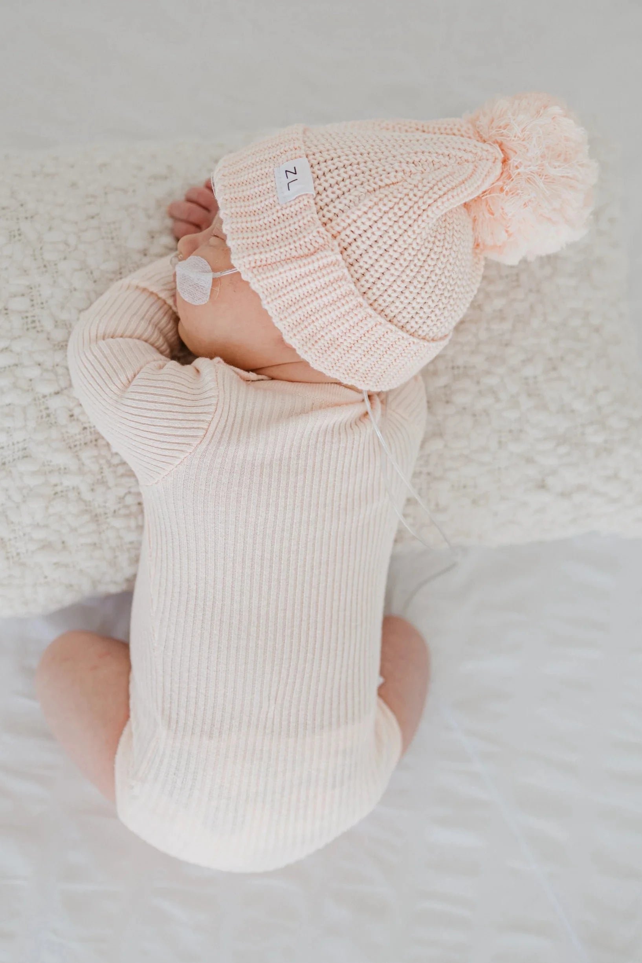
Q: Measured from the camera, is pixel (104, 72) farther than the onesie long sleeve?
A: yes
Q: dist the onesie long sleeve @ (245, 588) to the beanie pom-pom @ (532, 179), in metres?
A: 0.251 m
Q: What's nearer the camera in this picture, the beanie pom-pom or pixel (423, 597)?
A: the beanie pom-pom
